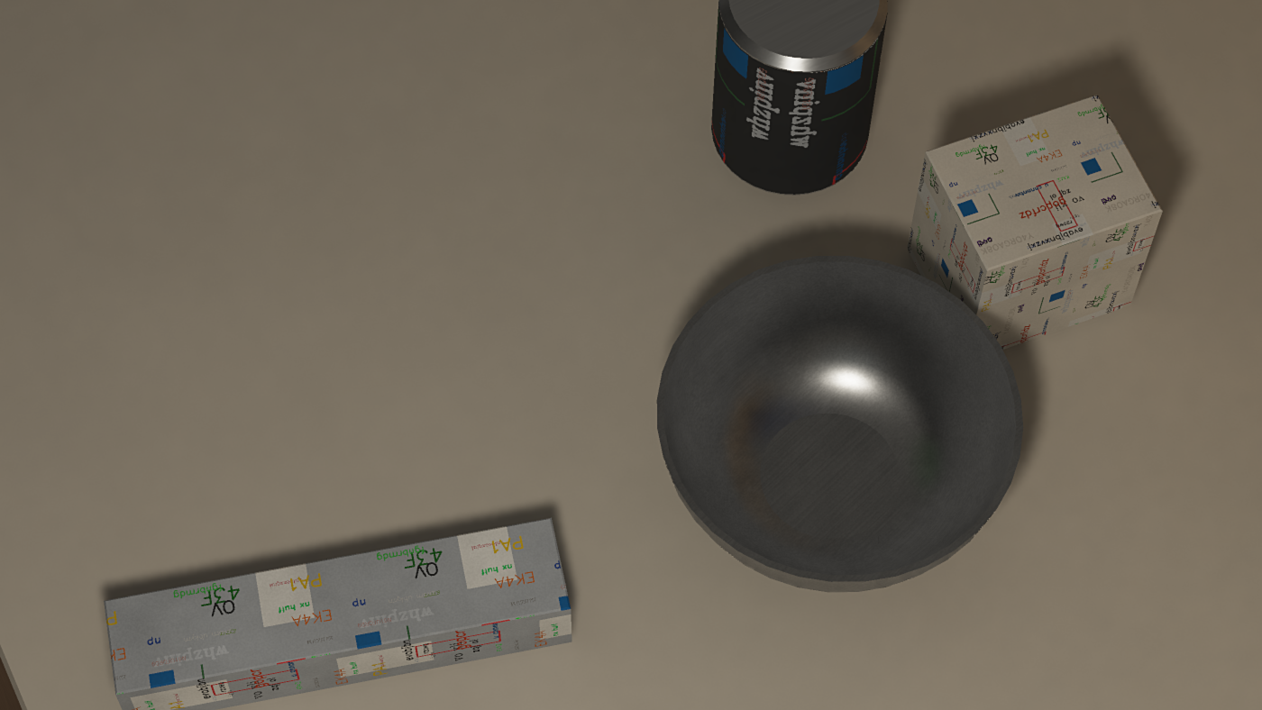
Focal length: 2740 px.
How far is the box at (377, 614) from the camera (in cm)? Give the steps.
Actual span ~ 18.9 cm
Endpoints: (111, 664), (563, 580)
Span in pixels = sqrt((563 - 111)**2 + (664 - 580)**2) = 460 px
Depth = focal length * actual span / span in pixels = 2740 * 18.9 / 460 = 112.6 cm
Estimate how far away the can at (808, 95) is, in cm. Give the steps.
Actual span ~ 7.2 cm
Endpoints: (713, 90), (873, 99)
Span in pixels = sqrt((873 - 713)**2 + (99 - 90)**2) = 160 px
Depth = focal length * actual span / span in pixels = 2740 * 7.2 / 160 = 123.3 cm
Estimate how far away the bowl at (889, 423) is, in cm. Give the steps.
Actual span ~ 15.3 cm
Endpoints: (657, 423), (1022, 423)
Span in pixels = 1022 - 657 = 365 px
Depth = focal length * actual span / span in pixels = 2740 * 15.3 / 365 = 114.9 cm
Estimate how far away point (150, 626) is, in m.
1.132
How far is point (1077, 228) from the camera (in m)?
1.171
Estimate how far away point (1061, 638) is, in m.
1.173
